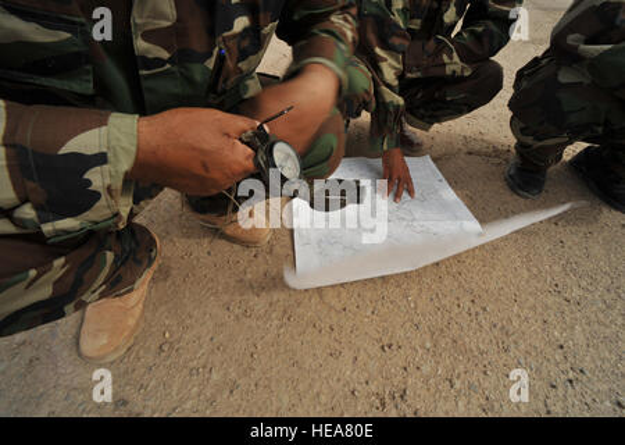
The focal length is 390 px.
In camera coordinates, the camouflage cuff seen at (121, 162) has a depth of 46.9 cm.
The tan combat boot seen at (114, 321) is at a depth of 67.7 cm.
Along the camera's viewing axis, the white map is 85.2 cm out.
